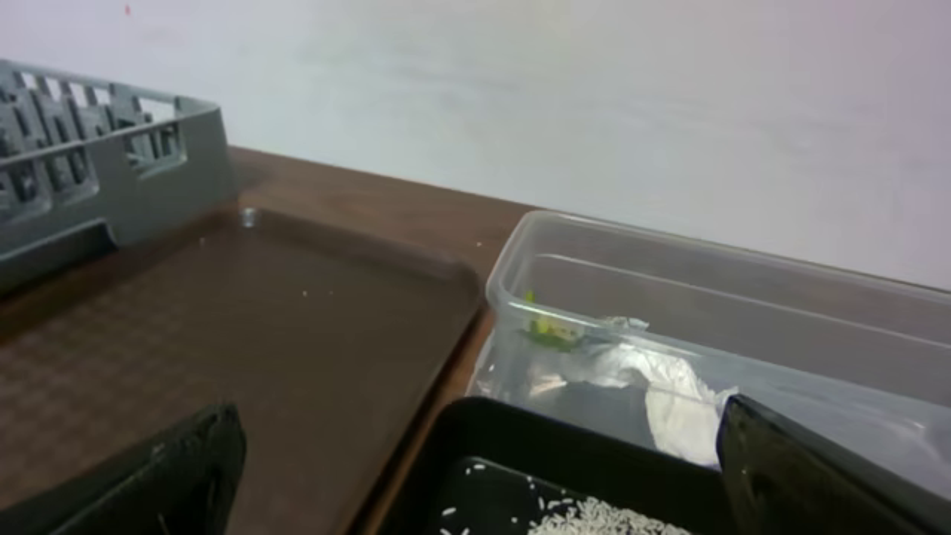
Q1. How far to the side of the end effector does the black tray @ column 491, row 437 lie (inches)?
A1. 0.4 right

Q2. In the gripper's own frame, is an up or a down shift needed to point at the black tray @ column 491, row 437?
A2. down

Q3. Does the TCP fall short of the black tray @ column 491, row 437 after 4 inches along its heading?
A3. yes

